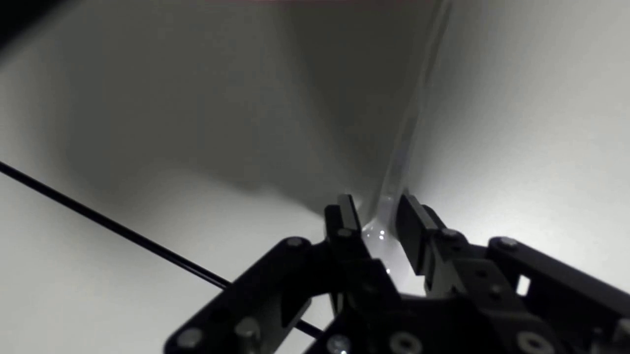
From where the picture was taken, the spoon at (x=400, y=160) is about 17.2 cm away.
Between the surface at (x=142, y=136) and the spoon at (x=400, y=160), the distance is 13.8 cm.
The real-world distance between the surface at (x=273, y=220) and the surface at (x=106, y=45) is approximately 12.5 cm.
